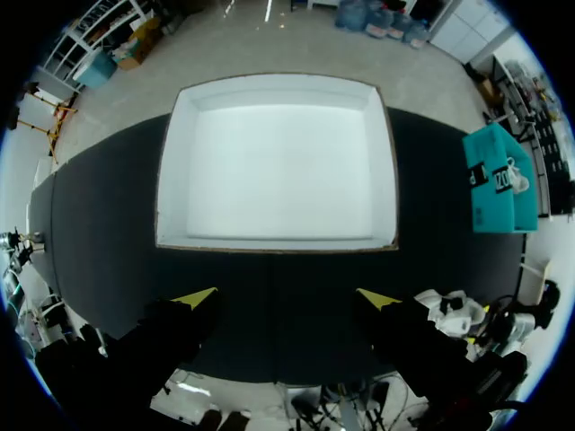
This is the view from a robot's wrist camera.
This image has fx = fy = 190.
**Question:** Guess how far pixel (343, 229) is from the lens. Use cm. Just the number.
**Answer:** 34.8

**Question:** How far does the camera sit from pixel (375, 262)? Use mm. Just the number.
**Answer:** 349

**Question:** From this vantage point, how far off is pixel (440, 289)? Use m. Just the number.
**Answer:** 0.348

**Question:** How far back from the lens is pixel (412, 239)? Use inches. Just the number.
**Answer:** 13.8

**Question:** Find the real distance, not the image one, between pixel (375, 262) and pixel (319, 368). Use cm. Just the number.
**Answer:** 28.7

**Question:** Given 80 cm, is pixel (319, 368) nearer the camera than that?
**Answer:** yes

